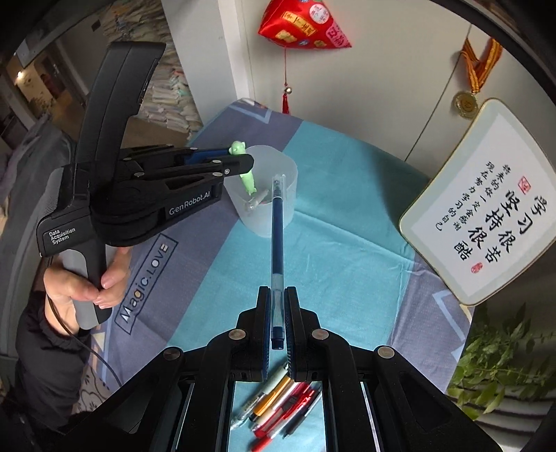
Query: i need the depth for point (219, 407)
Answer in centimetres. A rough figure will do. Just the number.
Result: 4
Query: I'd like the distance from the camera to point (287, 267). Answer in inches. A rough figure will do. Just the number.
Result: 11
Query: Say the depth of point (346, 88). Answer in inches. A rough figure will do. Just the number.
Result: 17
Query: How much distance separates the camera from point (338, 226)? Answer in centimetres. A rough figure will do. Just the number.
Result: 28
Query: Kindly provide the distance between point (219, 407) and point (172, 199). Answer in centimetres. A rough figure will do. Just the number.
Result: 9
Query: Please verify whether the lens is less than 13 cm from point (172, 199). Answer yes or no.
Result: yes
